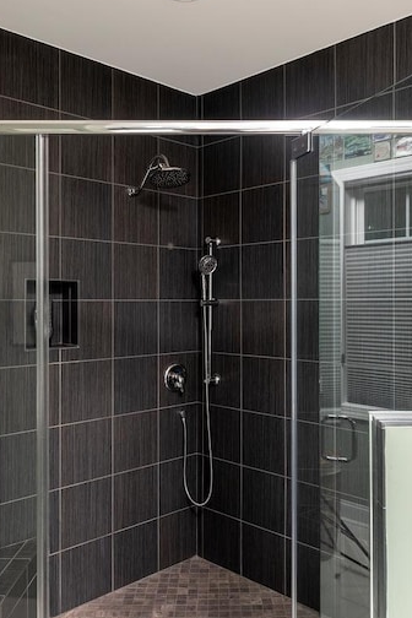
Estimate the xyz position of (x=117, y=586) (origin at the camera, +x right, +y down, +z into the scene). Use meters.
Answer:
(-0.44, 1.37, 2.97)

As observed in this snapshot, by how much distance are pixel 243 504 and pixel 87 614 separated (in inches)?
36.1

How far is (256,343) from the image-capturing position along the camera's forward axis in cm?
309

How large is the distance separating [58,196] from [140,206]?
471 millimetres

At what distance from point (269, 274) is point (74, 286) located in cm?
95

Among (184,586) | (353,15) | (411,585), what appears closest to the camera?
(411,585)

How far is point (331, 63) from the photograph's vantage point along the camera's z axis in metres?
2.79

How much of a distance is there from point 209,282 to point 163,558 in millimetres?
1483

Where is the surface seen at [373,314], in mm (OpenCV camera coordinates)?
(360, 14, 1332)

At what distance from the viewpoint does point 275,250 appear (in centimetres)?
300

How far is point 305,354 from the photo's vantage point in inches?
63.5

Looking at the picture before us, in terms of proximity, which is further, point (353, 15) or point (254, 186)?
point (254, 186)

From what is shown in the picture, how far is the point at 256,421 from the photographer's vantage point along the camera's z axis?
3.08m

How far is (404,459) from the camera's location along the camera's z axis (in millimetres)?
1206

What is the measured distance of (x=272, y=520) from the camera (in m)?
2.98

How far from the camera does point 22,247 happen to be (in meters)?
1.53

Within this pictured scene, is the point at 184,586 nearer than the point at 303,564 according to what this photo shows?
No

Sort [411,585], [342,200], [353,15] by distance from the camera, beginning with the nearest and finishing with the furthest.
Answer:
[411,585]
[342,200]
[353,15]

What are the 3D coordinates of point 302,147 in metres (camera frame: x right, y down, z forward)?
(0.24, -0.40, 1.58)

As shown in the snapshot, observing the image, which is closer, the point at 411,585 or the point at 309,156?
the point at 411,585

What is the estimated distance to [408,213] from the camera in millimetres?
1213

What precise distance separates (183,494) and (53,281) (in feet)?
5.72

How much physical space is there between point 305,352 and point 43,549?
2.81ft
